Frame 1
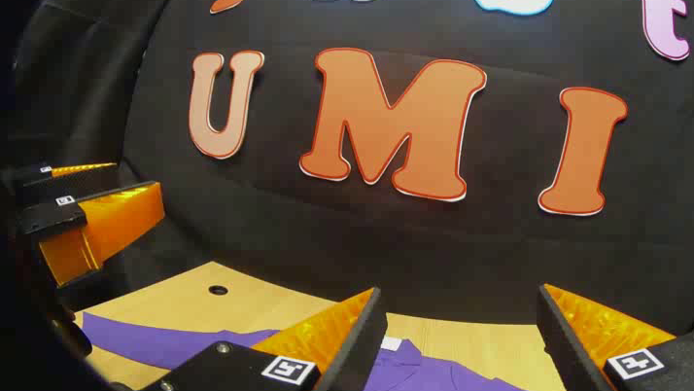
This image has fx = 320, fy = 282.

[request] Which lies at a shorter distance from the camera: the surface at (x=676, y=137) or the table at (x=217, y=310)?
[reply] the surface at (x=676, y=137)
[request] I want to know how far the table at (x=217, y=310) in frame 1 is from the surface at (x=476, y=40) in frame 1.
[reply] Looks like 35.2 in.
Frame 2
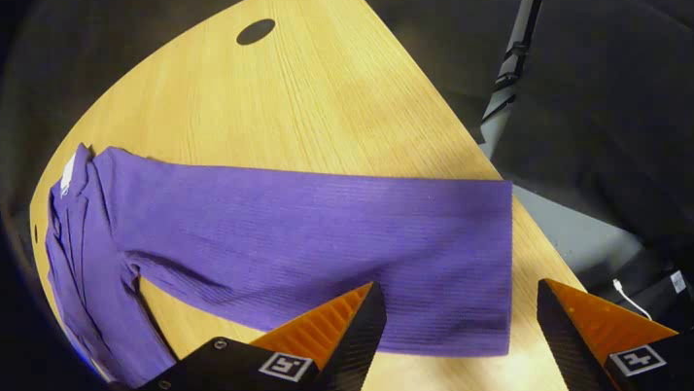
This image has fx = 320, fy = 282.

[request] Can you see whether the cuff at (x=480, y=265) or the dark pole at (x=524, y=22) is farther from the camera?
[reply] the dark pole
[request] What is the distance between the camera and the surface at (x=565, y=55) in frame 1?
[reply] That's 17.6 in.
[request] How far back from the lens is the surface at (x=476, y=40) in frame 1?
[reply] The surface at (x=476, y=40) in frame 1 sits about 19.8 in away.
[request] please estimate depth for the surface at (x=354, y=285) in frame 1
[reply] 30.8 in or so.
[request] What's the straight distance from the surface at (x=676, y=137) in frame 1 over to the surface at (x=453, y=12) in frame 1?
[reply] Best guess: 24.1 in.
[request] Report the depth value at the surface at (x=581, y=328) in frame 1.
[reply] About 3.2 in from the camera.
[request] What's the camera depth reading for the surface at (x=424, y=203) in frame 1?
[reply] Somewhere near 24.8 in.
